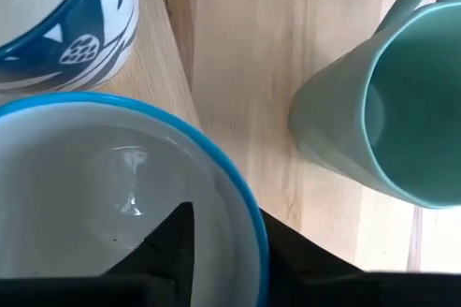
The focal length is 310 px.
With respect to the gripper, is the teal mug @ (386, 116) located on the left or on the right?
Right.
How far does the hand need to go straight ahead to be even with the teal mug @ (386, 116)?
4.7 in.
